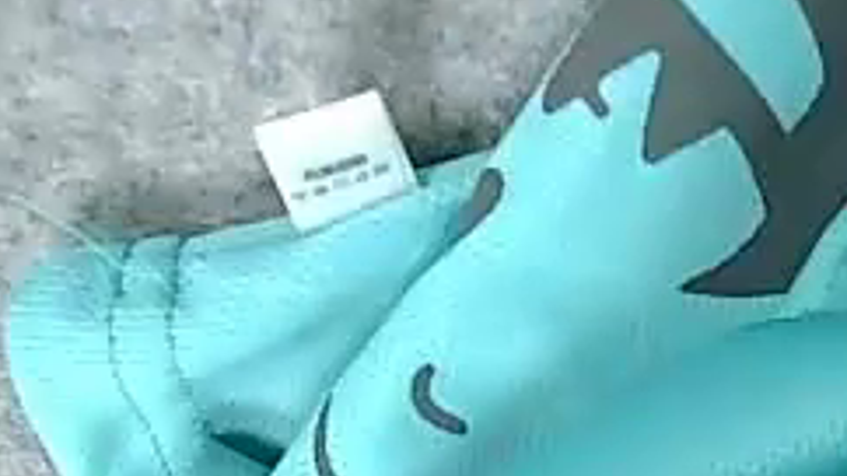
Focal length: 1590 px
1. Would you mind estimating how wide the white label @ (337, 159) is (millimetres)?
Around 15 mm
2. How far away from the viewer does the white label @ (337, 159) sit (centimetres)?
Around 18.4 cm
